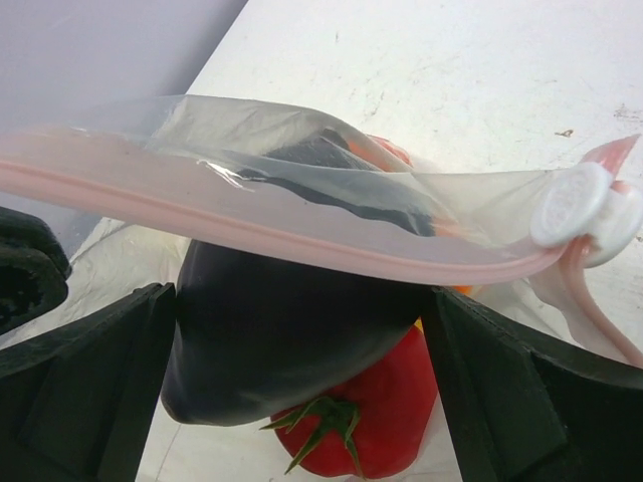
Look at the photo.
How much greater is the camera distance to the point at (x=634, y=169) than to the point at (x=330, y=342)? Give it in cm. A rough figure will do. Use a full sentence.
Relative to the point at (x=330, y=342), the point at (x=634, y=169) is further back by 16 centimetres.
Please tell me the depth of the point at (x=80, y=396) as seen from the camera. Give it in cm. A rough figure will do. Use a full sentence.
The camera is separated from the point at (x=80, y=396) by 9 centimetres.
Give me the range from the camera to the point at (x=231, y=34). Give it in cm. A rough figure will do. Use a full sentence.
The camera sees the point at (x=231, y=34) at a depth of 59 centimetres.
How far does the point at (x=616, y=366) lie from the point of view of this shot? Give it in cm. A rough figure will do. Use a full sentence.
In this image, the depth of the point at (x=616, y=366) is roughly 8 centimetres.
